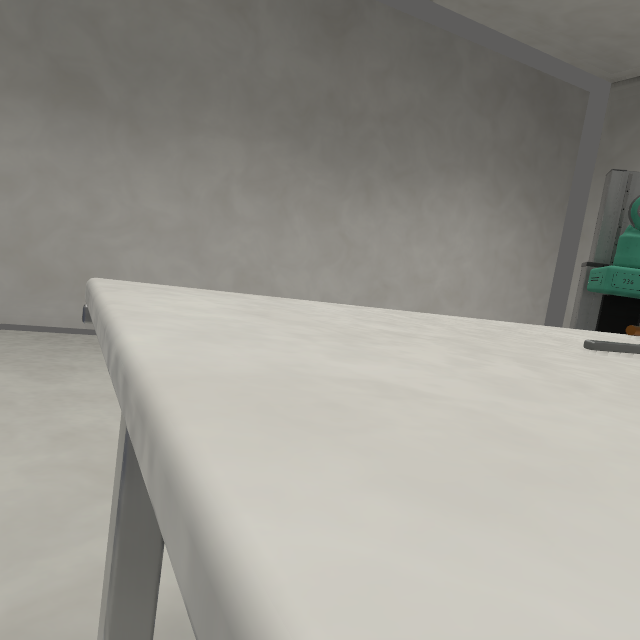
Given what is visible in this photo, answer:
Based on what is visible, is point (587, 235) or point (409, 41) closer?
point (409, 41)

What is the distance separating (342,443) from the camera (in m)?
0.18

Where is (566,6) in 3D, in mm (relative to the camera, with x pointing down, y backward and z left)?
(-2756, -4589, -2167)

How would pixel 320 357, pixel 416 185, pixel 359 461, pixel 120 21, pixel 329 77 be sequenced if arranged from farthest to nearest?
1. pixel 416 185
2. pixel 329 77
3. pixel 120 21
4. pixel 320 357
5. pixel 359 461

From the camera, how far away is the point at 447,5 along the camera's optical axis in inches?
191.64

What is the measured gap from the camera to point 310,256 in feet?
16.76

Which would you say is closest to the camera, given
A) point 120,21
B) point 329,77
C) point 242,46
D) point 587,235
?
point 120,21

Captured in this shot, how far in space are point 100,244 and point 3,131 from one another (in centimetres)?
103.0

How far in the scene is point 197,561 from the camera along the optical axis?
0.395 ft

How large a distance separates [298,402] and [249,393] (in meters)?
0.02

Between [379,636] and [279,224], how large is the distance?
4933 mm

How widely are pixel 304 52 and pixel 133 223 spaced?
2.19 metres

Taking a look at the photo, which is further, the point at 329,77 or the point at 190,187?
the point at 329,77

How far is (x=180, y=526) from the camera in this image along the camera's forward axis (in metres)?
0.14

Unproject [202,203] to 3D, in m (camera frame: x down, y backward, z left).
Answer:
(-1.019, -4.567, 1.028)

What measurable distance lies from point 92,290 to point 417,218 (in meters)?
5.31

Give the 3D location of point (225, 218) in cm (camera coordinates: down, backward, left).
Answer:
(-91.0, -467.8, 84.7)

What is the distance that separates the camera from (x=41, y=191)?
4016mm

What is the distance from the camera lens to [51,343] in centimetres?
363.3

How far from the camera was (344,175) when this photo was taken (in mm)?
5125

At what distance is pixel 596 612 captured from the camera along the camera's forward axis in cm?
10.3

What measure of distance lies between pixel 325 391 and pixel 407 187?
5487 millimetres
